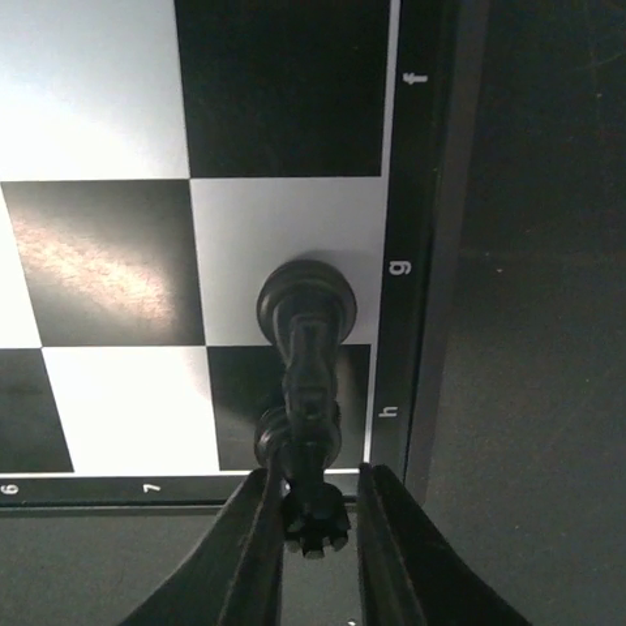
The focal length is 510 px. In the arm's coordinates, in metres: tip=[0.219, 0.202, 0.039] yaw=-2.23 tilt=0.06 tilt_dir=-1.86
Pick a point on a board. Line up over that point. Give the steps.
Board: pixel (111, 163)
Where the gripper would land: (319, 492)
Offset right in the image ~ -0.033 m
Offset up in the image ~ 0.058 m
Image right, in the arm's axes = (cos(yaw), sin(yaw)) = (cos(-2.23), sin(-2.23)) = (-0.612, -0.790)
Image up, in the arm's axes = (-sin(yaw), cos(yaw)) = (0.790, -0.612)
Move = offset right * image right + offset up * image up = -0.033 * (-0.612, -0.790) + 0.058 * (0.790, -0.612) = (0.066, -0.009) m
New position = tip + move = (0.219, 0.202) + (0.066, -0.009) = (0.285, 0.193) m
Length of the move = sqrt(0.066**2 + (-0.009)**2) = 0.067 m
Lined up before moving (within 0.02 m)? 0.067 >= 0.02, so no
